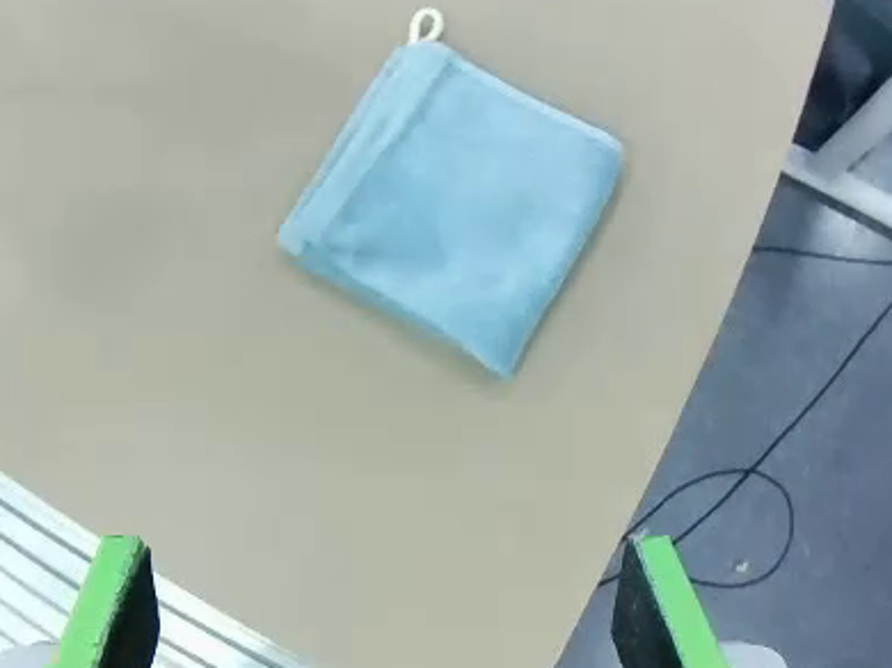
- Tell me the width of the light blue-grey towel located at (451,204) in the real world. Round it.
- Roughly 0.18 m
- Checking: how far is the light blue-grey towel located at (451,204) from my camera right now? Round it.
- Roughly 0.54 m
